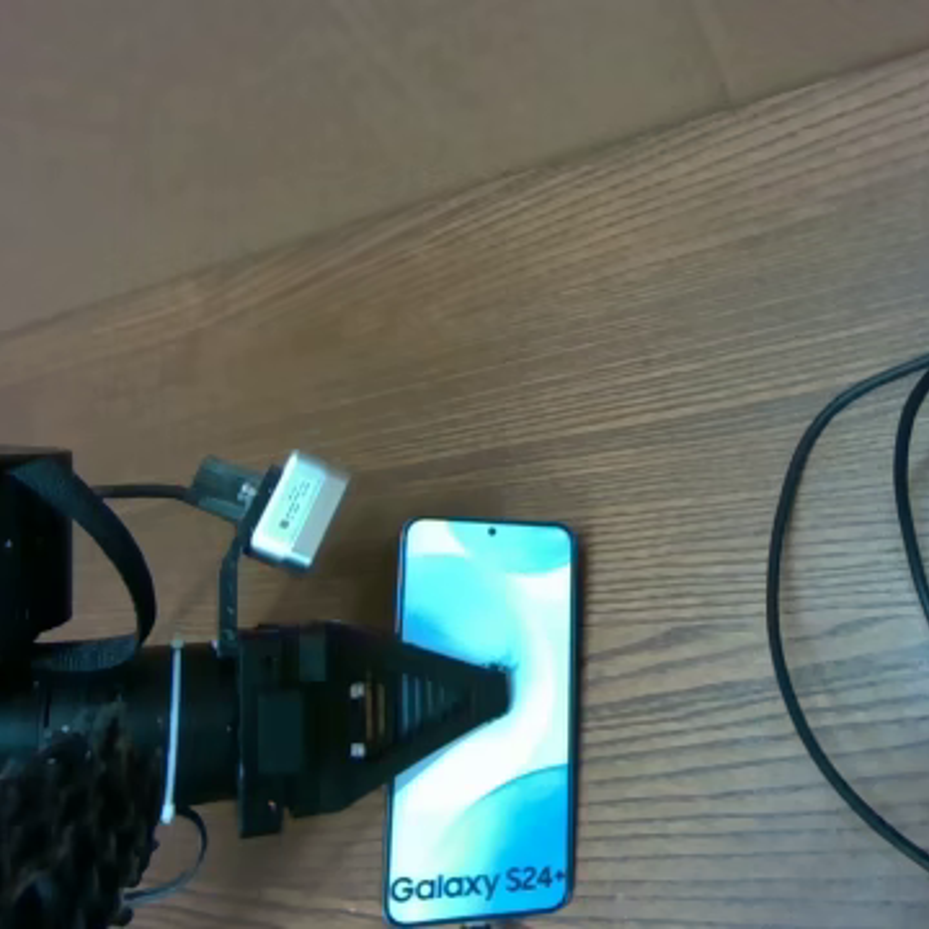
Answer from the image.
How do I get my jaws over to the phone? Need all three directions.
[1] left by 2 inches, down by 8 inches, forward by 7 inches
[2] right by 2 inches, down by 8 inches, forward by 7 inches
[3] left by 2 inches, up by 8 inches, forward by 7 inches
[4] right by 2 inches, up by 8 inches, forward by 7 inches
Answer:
[1] left by 2 inches, down by 8 inches, forward by 7 inches
